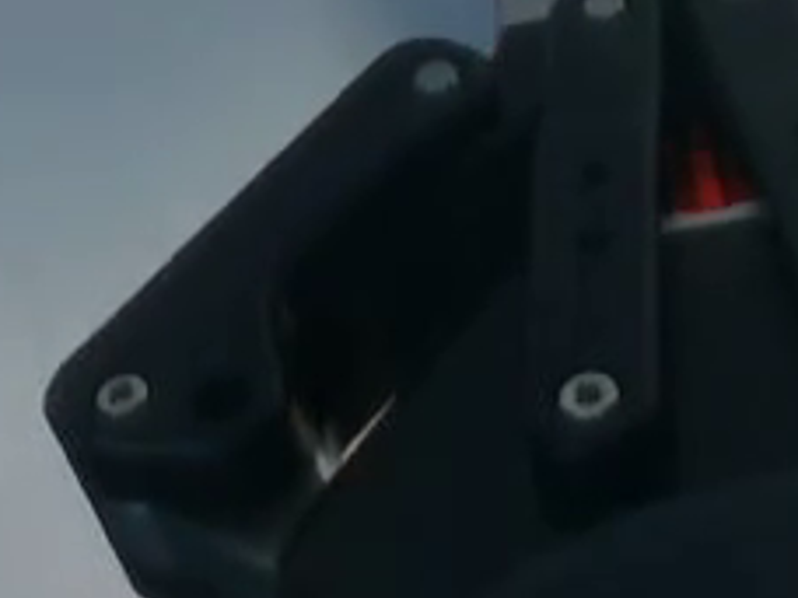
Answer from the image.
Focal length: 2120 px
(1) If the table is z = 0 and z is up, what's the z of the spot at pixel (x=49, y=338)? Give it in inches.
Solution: It's 0.0 inches up.
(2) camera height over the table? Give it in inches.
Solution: It's 8.1 inches up.
